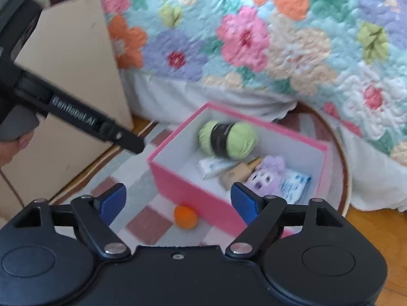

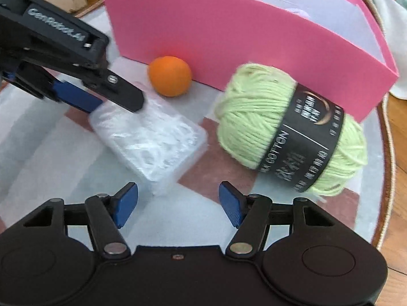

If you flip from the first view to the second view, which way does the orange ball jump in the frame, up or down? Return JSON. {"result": "up"}
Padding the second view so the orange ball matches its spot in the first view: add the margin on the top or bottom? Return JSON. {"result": "top"}
